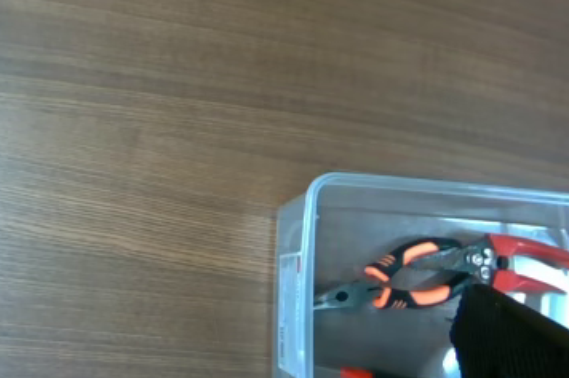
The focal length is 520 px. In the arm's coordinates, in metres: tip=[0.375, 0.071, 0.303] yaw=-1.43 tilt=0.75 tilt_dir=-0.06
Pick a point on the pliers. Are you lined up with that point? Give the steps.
Pliers: pixel (477, 260)
Spot straight below the gripper: (135, 278)
Error right in the image ≈ 0.282 m
Error up in the image ≈ 0.017 m
Image right, in the arm's axes = (cos(yaw), sin(yaw)) = (cos(-1.43), sin(-1.43)) = (0.140, -0.990)
Image up, in the arm's axes = (-sin(yaw), cos(yaw)) = (0.990, 0.140)
Move = error right × image right + error up × image up = 0.282 × (0.140, -0.990) + 0.017 × (0.990, 0.140) = (0.056, -0.277) m
Goal = tip + move = (0.375, 0.071) + (0.056, -0.277) = (0.431, -0.206) m
Distance to move = √(0.056² + (-0.277)²) = 0.283 m
Lined up (within 0.02 m)? 0.283 ≥ 0.02, so no
